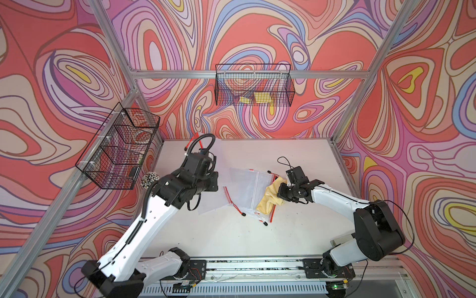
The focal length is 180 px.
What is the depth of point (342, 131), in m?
1.19
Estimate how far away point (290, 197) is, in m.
0.80
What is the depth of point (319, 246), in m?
0.84
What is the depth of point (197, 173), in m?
0.51
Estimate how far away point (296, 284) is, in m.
0.72
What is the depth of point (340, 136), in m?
1.22
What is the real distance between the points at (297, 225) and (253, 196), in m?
0.26
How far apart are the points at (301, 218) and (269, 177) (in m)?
0.26
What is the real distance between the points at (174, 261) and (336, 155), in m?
1.07
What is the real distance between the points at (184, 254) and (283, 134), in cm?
92.2
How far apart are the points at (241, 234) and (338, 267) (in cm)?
39.9
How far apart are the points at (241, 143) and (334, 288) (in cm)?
89.2
